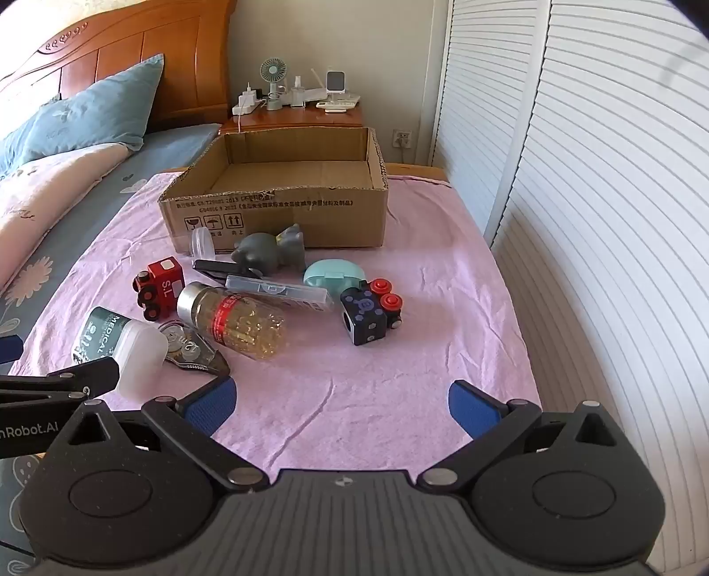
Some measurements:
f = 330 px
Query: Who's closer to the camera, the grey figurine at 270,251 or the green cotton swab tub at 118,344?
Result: the green cotton swab tub
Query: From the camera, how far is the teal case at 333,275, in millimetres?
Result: 309 millimetres
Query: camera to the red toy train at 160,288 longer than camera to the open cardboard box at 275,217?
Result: no
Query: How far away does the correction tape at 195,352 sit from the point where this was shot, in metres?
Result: 0.256 metres
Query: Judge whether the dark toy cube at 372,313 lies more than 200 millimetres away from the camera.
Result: yes
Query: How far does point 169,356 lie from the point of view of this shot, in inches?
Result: 10.1 inches
